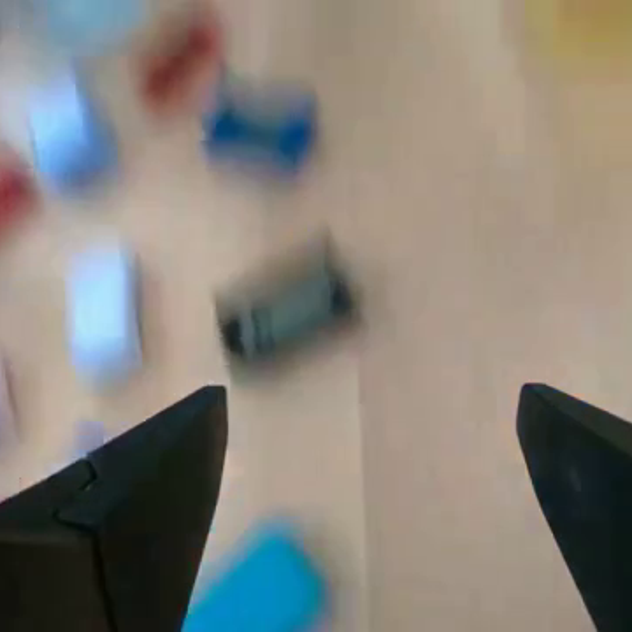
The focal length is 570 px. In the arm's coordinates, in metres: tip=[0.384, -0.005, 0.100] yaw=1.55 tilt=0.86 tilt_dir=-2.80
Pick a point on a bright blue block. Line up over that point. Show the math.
Bright blue block: pixel (264, 597)
Spot straight below the gripper: (475, 485)
Offset right in the picture ~ -0.076 m
Offset up in the picture ~ -0.038 m
Picture right, in the arm's axes = (cos(yaw), sin(yaw)) = (cos(1.55), sin(1.55)) = (0.021, 1.000)
Picture up, in the arm's axes = (-sin(yaw), cos(yaw)) = (-1.000, 0.021)
Move = offset right * picture right + offset up * picture up = -0.076 * (0.021, 1.000) + (-0.038) * (-1.000, 0.021) = (0.036, -0.077) m
New position = tip + move = (0.384, -0.005) + (0.036, -0.077) = (0.420, -0.082) m
Length of the move = sqrt(0.036**2 + (-0.077)**2) = 0.085 m
Lined up before moving (within 0.02 m)? 0.085 >= 0.02, so no
